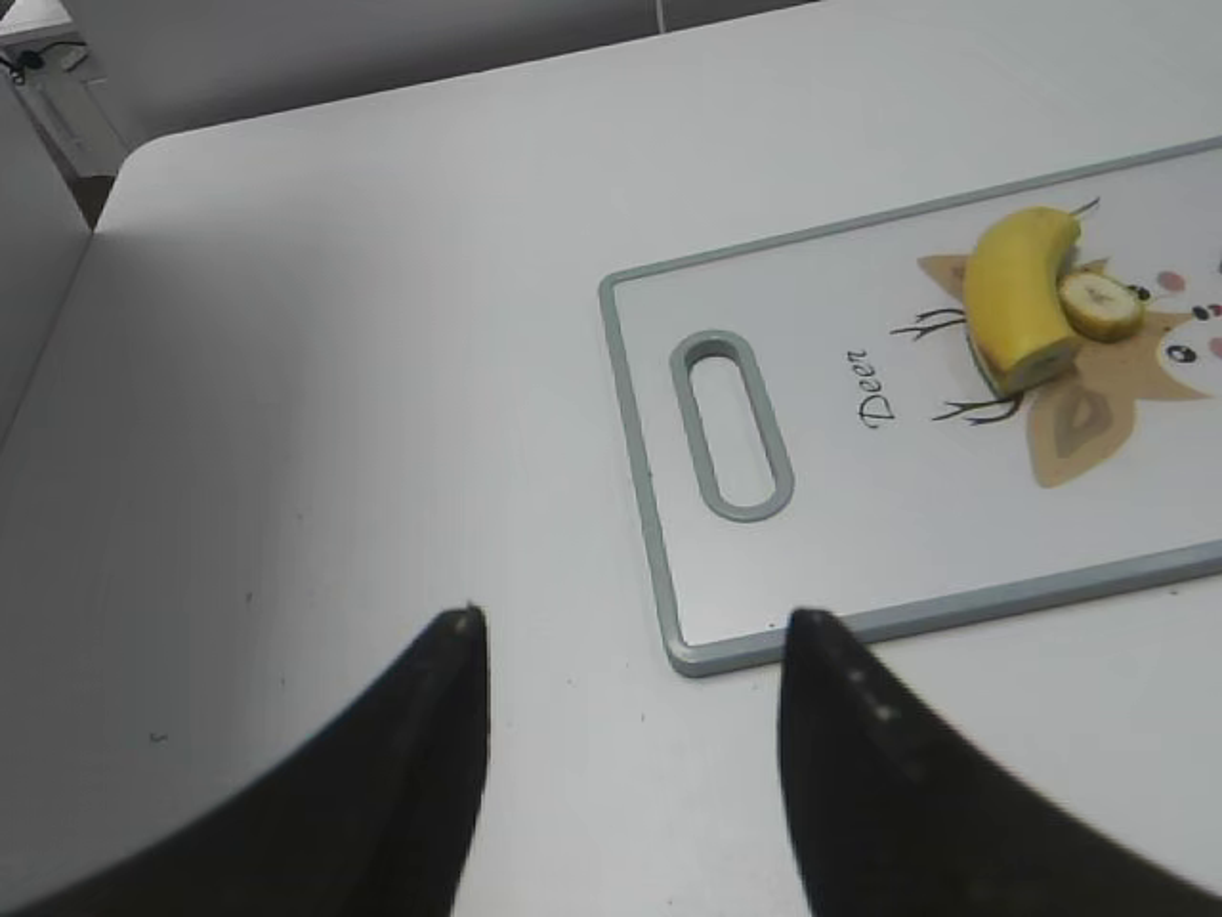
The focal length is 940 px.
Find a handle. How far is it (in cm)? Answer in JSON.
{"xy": [707, 344], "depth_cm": 43.8}
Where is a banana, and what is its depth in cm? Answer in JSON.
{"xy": [1024, 342], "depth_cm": 37.3}
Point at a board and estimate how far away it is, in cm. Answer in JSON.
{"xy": [919, 507], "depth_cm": 36.6}
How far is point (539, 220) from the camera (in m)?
0.521
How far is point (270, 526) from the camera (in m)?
0.417
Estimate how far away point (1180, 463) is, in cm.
36.0
